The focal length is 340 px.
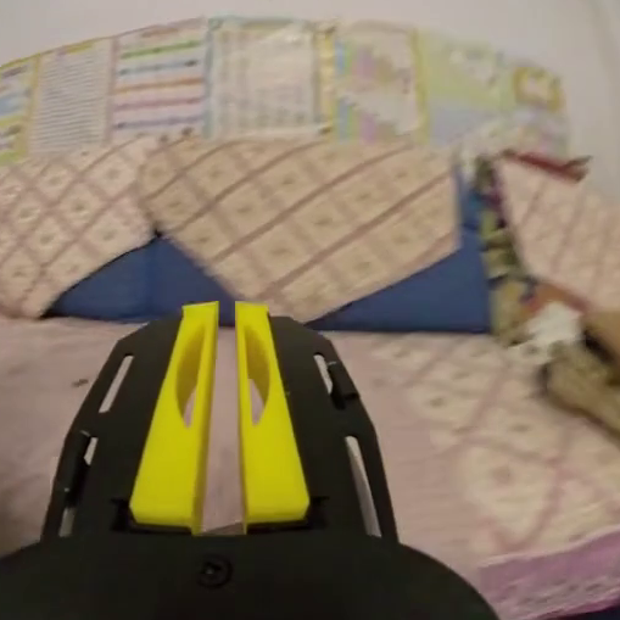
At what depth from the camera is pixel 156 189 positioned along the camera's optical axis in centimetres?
107.1

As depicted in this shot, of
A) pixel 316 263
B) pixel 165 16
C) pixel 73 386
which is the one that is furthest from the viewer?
pixel 165 16

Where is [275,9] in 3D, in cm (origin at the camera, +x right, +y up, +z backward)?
(-9.1, 149.1, -131.5)

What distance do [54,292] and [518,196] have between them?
171.5 centimetres

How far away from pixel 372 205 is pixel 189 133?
3.137 feet

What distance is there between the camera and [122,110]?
4.378ft

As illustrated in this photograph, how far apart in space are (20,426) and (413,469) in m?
0.65

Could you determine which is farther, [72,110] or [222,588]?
[72,110]

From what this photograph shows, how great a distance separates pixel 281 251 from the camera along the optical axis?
101.7 cm

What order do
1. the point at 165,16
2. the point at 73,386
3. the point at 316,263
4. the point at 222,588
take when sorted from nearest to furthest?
the point at 222,588 < the point at 73,386 < the point at 316,263 < the point at 165,16

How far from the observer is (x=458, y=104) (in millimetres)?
1504

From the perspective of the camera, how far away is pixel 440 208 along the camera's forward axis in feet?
3.67

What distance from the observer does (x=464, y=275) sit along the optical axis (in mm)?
1115

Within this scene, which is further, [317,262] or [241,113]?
[241,113]

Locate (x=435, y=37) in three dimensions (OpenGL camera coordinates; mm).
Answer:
(732, 1398, -1425)

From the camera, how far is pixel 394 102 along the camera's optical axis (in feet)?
4.84

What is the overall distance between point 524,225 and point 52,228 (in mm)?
1714

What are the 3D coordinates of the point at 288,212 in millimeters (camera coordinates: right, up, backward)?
(-63, 302, -1038)

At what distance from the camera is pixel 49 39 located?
45.65 inches

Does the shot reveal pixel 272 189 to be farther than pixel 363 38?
No

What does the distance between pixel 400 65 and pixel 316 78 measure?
44.2cm

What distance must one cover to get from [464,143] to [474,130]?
0.321 feet

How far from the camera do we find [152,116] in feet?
4.48
